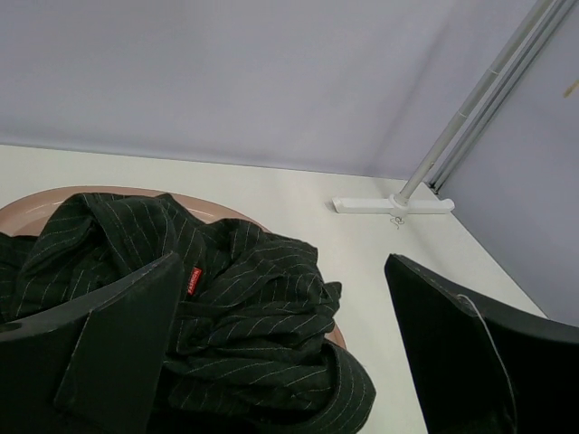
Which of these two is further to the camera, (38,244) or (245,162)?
(245,162)

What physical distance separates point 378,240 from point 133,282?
0.655m

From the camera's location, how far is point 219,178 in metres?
0.706

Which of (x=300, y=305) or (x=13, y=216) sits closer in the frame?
(x=300, y=305)

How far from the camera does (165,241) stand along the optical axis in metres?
0.266

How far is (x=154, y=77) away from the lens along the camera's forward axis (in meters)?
0.603

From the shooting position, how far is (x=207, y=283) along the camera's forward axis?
0.314 metres

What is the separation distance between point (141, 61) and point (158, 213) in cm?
41.9

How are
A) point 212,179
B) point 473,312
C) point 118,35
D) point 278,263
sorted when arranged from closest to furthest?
point 473,312
point 278,263
point 118,35
point 212,179

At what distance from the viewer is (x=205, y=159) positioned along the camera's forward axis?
0.751 metres

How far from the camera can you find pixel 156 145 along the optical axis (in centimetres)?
69.2

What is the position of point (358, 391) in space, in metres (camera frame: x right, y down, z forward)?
(0.045, 0.114, 0.232)

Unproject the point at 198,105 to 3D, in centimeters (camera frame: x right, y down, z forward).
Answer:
(-17.4, -21.7, 66.3)

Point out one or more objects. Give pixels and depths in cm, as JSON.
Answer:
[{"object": "pinstriped shirt", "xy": [258, 307], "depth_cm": 27.9}]

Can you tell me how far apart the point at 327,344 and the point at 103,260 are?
17.9 centimetres

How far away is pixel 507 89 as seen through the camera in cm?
86.5

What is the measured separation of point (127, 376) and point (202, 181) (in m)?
0.610

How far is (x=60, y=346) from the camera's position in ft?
0.229
